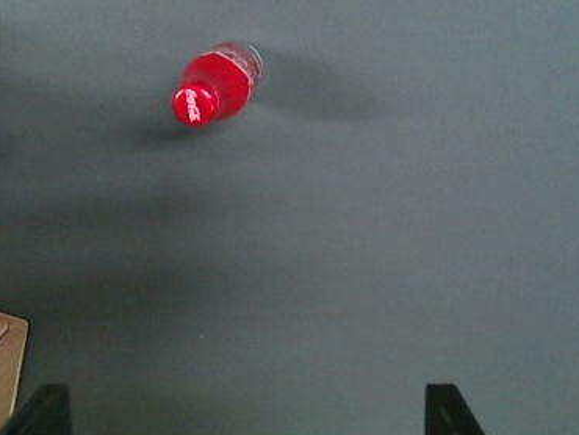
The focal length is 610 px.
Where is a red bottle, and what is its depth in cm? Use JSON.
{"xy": [218, 79], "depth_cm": 41.1}
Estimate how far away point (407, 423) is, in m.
0.675
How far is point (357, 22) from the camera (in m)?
0.544
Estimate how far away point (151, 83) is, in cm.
57.1
